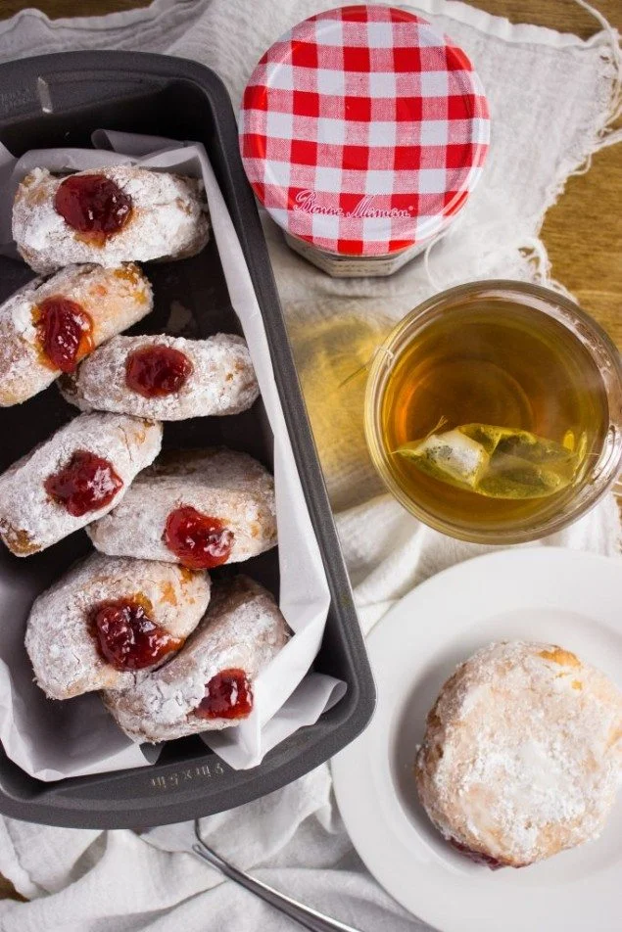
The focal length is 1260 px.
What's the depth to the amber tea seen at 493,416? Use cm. Roughly 45.6 cm.
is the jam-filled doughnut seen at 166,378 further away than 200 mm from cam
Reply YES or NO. YES.
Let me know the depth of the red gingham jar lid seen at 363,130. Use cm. Roughly 41.4 cm.
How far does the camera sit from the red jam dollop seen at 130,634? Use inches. Roughly 16.5 in.
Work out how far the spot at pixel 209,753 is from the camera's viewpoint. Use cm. Roughly 44.0 cm.
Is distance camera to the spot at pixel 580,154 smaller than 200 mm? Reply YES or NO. NO.
